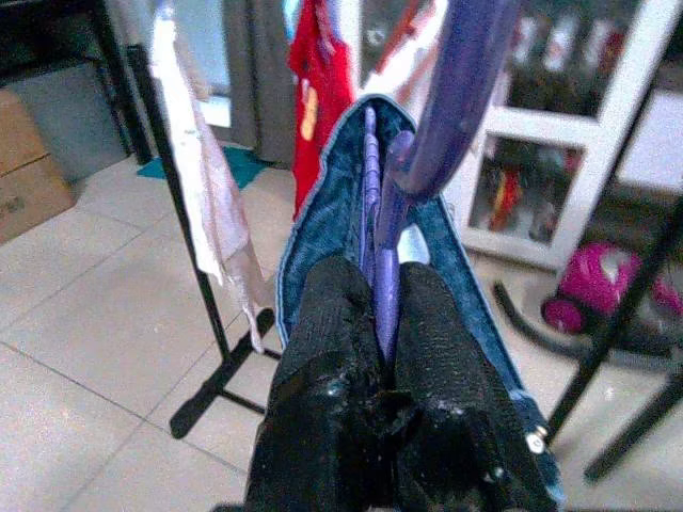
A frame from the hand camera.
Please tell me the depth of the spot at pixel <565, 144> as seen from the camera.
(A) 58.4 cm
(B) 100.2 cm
B
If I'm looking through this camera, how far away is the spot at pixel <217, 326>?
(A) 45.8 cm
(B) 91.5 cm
B
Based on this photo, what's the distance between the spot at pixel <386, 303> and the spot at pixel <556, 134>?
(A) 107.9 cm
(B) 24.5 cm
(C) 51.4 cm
A
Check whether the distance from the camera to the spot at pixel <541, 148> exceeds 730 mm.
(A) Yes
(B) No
A
